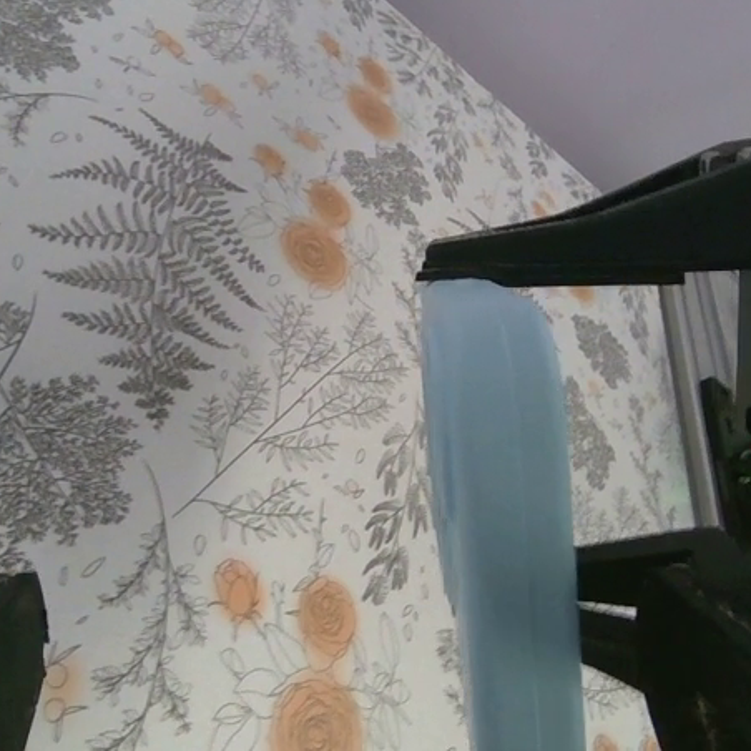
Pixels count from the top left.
[request] Tell me which way, left or right, the TCP should go for the phone case at 497,502.
[reply] Right
